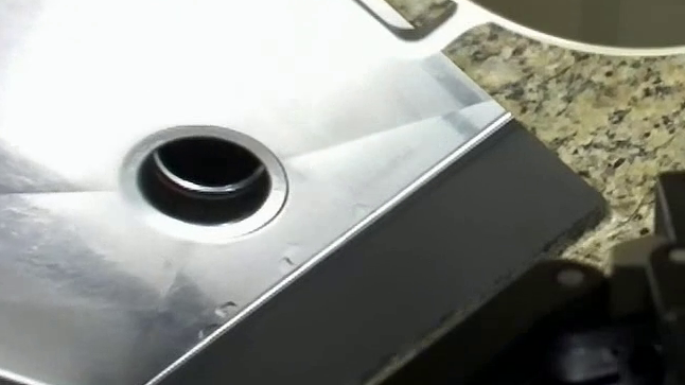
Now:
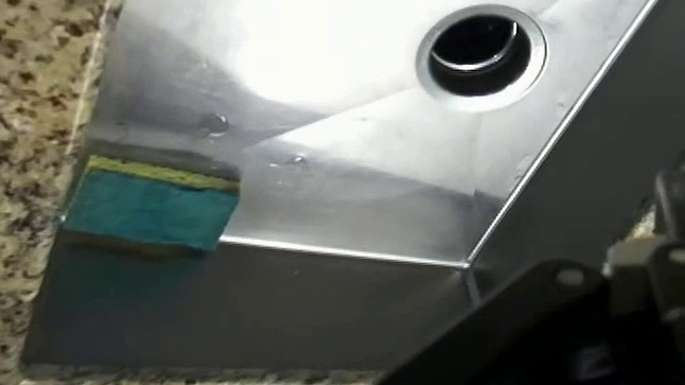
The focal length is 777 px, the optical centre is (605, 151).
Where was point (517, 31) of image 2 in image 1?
[262, 168]
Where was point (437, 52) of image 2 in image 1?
[159, 159]
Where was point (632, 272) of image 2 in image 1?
on the gripper
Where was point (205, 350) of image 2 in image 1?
out of view
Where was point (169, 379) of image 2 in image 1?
out of view
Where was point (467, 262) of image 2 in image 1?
out of view
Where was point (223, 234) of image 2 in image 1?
out of view
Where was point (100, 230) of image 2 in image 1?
out of view
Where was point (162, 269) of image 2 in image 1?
out of view
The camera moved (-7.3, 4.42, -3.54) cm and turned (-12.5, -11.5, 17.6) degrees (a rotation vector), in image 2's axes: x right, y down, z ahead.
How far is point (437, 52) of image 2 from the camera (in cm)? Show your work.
In image 1: (159, 159)
Lens distortion: small
Corrected for the turn = (159, 159) rotated by (12.5, 11.5, -17.6) degrees = (340, 98)
Shift in x = 340 − 437 = -97 px
Pixels from centre = 340 − 605 = -265 px
Depth = (focal length × move right − pixels from centre × move ahead) / shift = (777 × (-7.3) − (-265) × (-3.54)) / (-97) = (-5672.1 − 938.1) / (-97) = -6610.2 / (-97) = 68.1 cm
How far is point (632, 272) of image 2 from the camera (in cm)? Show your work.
In image 1: it moves with the camera, so can't triangulate
Depth ≈ 13.2 cm
